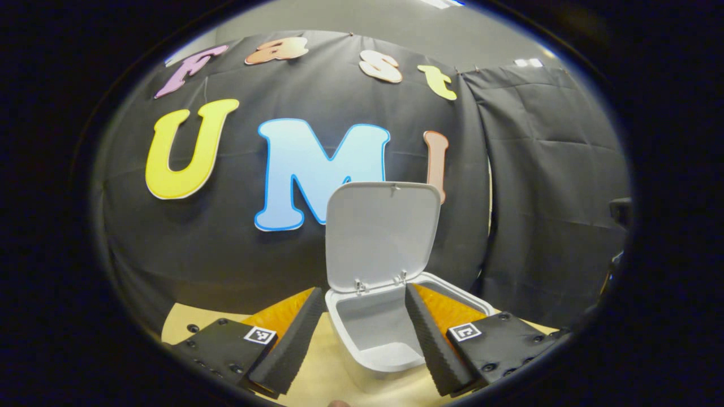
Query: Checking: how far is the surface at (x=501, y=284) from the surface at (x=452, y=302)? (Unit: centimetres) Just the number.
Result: 79.9
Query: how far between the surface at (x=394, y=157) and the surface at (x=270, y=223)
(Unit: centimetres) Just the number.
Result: 44.2
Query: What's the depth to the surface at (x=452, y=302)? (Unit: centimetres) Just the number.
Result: 9.4
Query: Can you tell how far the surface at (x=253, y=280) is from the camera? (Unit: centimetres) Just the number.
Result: 39.9
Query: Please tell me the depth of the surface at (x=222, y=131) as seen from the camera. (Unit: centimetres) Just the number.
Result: 35.2
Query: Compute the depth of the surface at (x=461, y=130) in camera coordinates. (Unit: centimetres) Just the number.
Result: 65.3
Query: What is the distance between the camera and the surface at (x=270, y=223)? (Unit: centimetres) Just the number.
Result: 41.5
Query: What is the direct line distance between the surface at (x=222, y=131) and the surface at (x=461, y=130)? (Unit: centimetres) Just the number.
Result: 90.9
